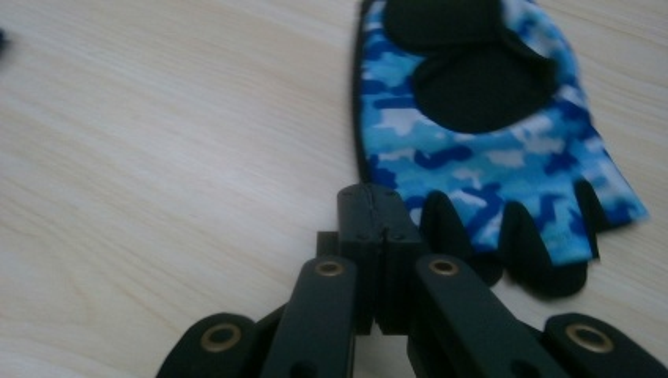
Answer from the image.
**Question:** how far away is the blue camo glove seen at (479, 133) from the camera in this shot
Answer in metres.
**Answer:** approximately 0.13 m

